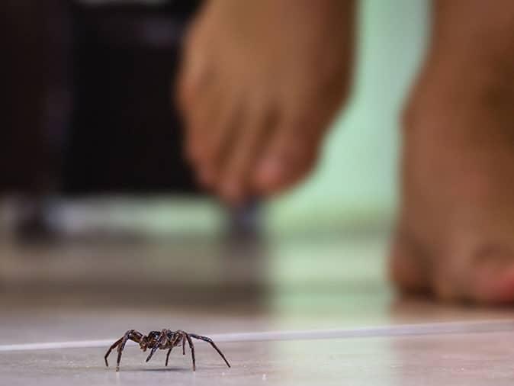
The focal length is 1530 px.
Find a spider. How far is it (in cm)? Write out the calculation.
Position in the image: (159, 342)
Opposite edges: (107, 350), (213, 342)
Span in the image = √((213 − 107)² + (350 − 342)²) = 106 px
Physical span ≈ 2.6 cm
Distance = focal length × physical span / span in the image = 1530 × 2.6 / 106 = 37.5 cm
